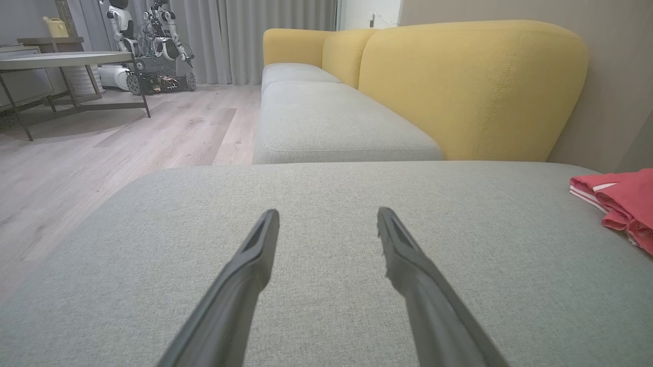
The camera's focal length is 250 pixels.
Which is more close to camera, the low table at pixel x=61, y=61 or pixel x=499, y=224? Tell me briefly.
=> Pretty sure it's pixel x=499, y=224.
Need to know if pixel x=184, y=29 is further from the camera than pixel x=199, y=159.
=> Yep.
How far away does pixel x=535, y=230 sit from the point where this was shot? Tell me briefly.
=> Around 326 millimeters.
